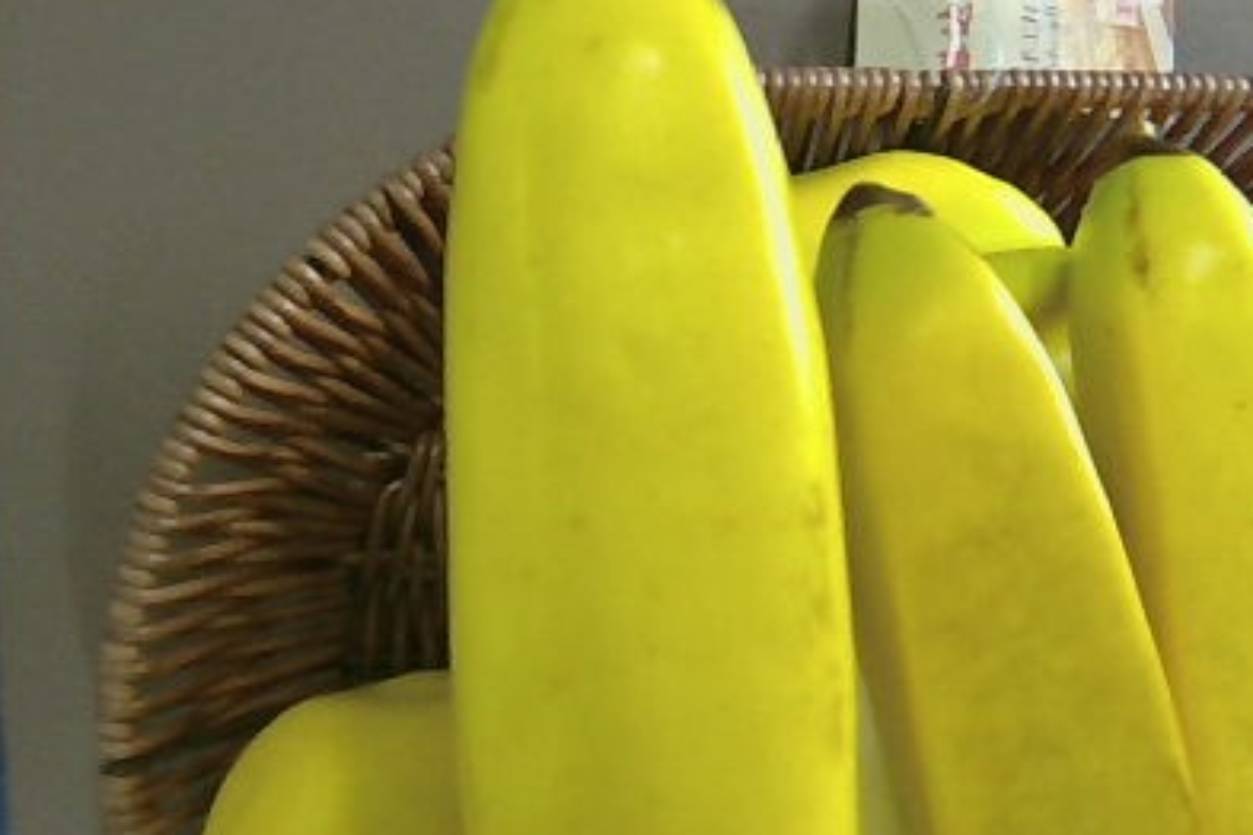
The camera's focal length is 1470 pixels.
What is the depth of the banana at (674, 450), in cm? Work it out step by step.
True span ≈ 3.7 cm
Edges: (448, 457), (834, 446)
Apparent span = √((834 − 448)² + (457 − 446)²) = 386 px
Distance from the camera = focal length × true span / apparent span = 1470 × 3.7 / 386 = 14.1 cm
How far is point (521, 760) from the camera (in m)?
0.134
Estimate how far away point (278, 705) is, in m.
0.276
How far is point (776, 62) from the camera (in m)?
0.309
